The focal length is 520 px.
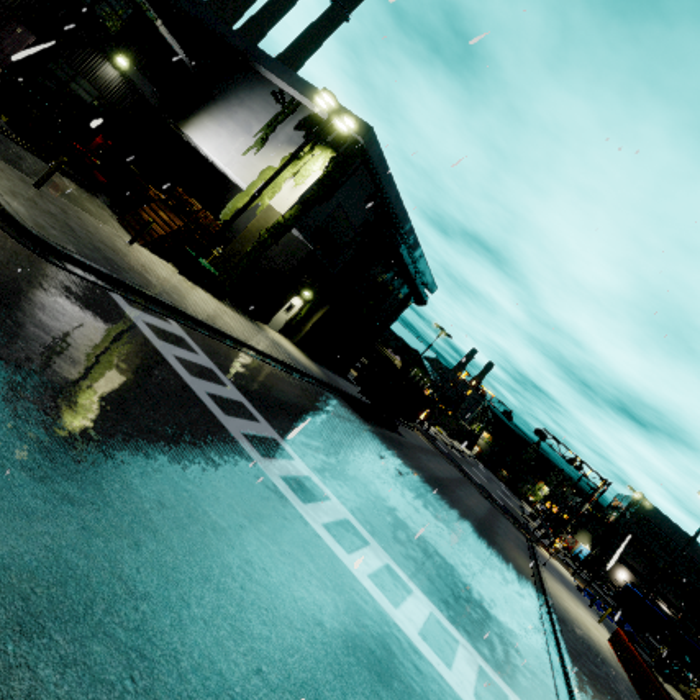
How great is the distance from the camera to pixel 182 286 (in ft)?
68.9

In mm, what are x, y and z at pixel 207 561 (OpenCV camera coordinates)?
(-1804, 2698, 7165)

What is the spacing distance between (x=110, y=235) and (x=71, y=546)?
15.3m

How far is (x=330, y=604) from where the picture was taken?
873cm

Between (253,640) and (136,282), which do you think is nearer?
(253,640)

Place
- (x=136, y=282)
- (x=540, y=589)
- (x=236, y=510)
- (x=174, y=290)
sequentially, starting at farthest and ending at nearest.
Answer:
(x=540, y=589) → (x=174, y=290) → (x=136, y=282) → (x=236, y=510)

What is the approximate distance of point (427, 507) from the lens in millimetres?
22785

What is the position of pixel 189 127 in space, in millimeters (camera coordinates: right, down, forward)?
(-8392, -11861, 27763)

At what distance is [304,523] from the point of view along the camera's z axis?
10.7m

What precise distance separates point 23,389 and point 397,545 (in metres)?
10.2

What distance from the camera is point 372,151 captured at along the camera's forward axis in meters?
24.6

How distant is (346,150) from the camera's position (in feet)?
78.9

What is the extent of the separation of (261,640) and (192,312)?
1322cm

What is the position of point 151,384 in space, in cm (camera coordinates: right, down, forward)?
(-387, 63, 1082)

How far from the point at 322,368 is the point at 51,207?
69.5 ft

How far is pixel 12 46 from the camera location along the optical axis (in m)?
21.8

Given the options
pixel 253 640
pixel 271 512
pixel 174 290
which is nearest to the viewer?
pixel 253 640

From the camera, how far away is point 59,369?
8.49 m

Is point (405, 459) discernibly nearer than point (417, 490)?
No

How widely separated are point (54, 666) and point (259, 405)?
1138 cm

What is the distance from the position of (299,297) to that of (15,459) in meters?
25.6

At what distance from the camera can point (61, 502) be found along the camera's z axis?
605 centimetres

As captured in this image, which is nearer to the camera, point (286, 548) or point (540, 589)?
point (286, 548)
